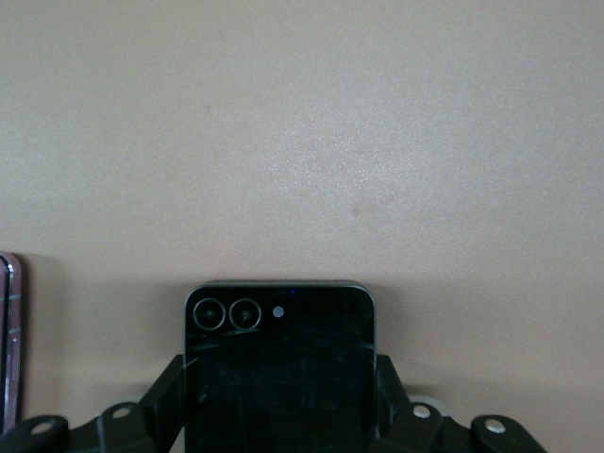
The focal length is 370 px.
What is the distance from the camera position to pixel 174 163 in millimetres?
150

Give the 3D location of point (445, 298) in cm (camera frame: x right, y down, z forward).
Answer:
(5.7, 2.7, 14.7)

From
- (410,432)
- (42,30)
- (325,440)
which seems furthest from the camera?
(42,30)

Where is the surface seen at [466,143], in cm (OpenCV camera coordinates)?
(6.5, -3.5, 14.7)

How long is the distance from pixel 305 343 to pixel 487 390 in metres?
0.078

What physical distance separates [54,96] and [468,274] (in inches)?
7.33

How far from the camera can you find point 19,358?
149 mm

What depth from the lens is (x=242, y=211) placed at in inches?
5.89

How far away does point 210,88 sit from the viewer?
150 millimetres

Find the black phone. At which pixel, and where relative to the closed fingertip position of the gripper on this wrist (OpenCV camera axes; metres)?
[278, 373], offset (0.001, -0.010, -0.031)

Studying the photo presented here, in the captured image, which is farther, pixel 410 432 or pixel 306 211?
pixel 306 211

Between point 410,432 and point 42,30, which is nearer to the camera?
point 410,432

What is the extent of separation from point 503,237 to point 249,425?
0.122 meters

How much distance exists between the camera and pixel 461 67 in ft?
0.483

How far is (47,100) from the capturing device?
15.2 centimetres

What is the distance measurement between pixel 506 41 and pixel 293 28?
8.7cm

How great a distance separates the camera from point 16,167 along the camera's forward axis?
0.152m

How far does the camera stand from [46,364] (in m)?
0.152
